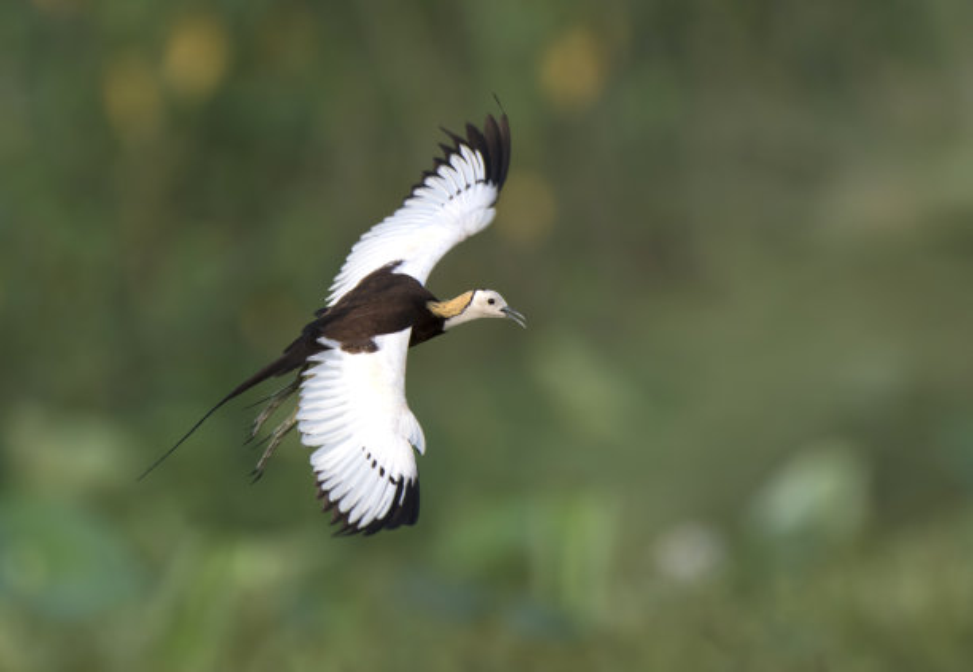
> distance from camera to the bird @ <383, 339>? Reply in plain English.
The bird @ <383, 339> lies at roughly 244.3 cm from the camera.
